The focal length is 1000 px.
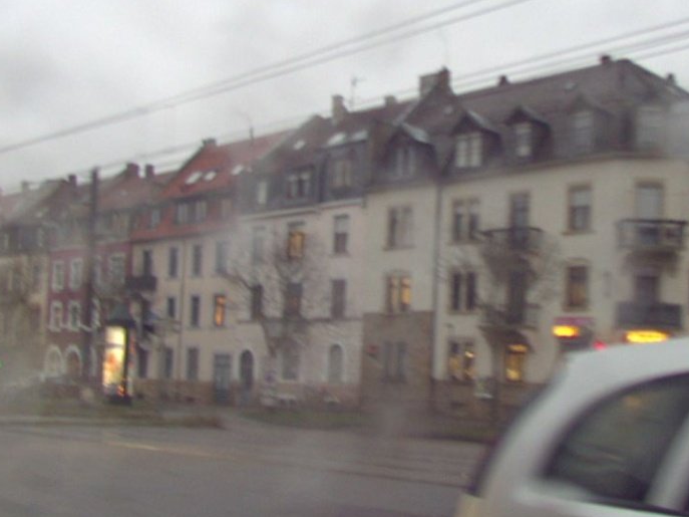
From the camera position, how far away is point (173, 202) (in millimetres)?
67944

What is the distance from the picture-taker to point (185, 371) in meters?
65.2

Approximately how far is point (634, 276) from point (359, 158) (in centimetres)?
1747

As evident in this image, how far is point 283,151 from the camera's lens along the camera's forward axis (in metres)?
65.2

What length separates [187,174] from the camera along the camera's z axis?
74322 millimetres

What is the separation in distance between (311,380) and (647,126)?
74.7ft

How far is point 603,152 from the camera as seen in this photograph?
1746 inches

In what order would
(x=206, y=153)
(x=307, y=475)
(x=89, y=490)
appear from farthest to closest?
(x=206, y=153), (x=307, y=475), (x=89, y=490)

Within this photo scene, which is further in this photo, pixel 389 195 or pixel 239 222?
pixel 239 222

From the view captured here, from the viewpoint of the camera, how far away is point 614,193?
1731 inches

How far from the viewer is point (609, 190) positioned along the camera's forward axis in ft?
145

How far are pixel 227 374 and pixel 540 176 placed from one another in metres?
24.9

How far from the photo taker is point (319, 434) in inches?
1484

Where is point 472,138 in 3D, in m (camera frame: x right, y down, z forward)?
(6.37, -5.75, 50.10)

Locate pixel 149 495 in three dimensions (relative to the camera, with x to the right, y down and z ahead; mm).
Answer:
(-2261, 2685, 11536)

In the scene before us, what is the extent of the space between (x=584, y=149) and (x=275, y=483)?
35560 millimetres

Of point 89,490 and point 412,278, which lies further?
point 412,278

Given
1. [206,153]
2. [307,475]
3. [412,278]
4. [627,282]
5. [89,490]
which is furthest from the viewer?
[206,153]

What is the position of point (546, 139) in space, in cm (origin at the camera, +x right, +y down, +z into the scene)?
(957, -545, 4771)

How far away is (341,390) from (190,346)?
47.9 ft

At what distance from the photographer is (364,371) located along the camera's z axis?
53.3 m

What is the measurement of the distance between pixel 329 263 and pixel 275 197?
7124 millimetres

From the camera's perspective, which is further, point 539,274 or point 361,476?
point 539,274
